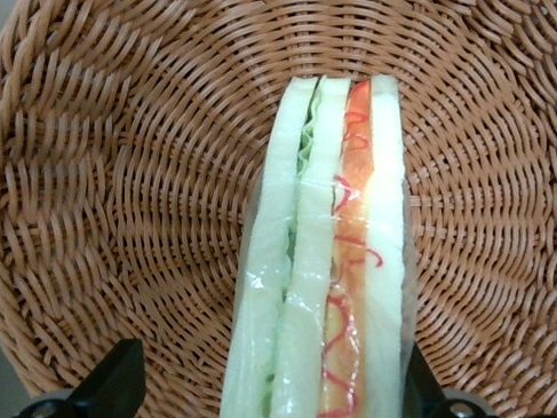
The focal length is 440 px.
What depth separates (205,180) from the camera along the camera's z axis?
0.713 ft

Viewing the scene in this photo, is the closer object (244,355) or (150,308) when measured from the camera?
(244,355)

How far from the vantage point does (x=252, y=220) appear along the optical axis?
156 millimetres

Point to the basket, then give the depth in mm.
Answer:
(109,212), 224 mm

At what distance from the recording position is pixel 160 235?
0.225 meters

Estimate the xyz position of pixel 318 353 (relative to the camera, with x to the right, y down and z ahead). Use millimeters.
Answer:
(11, 40, 122)

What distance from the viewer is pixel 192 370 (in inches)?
9.23

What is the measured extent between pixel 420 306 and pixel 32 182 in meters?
0.188

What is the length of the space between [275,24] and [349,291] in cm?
13.3

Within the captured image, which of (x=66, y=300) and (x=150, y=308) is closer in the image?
(x=66, y=300)

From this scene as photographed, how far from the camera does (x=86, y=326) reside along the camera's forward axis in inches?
8.38

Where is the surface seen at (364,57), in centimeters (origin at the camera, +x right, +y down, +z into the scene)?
(4.0, -7.0, 20.2)

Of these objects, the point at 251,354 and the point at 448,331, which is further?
the point at 448,331

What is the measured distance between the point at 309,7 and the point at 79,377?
197 mm

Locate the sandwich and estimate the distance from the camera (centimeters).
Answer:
(319,291), 13.1 centimeters

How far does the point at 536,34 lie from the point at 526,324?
13.6cm

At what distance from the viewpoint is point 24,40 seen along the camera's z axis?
0.172m

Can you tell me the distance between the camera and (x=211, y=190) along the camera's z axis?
21.7 cm

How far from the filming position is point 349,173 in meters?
0.152
